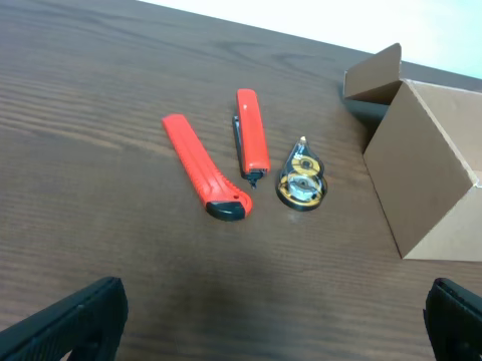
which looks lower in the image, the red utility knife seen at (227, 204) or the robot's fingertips In the image, the robot's fingertips appear lower than the red utility knife seen at (227, 204).
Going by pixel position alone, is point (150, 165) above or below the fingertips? In the photo, point (150, 165) is above the fingertips.
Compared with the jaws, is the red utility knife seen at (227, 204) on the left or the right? Going by the photo, left.
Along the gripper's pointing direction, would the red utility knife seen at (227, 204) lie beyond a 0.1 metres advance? yes
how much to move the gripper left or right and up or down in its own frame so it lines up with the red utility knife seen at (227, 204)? Shift 0.037 metres to the left and 0.061 metres down.
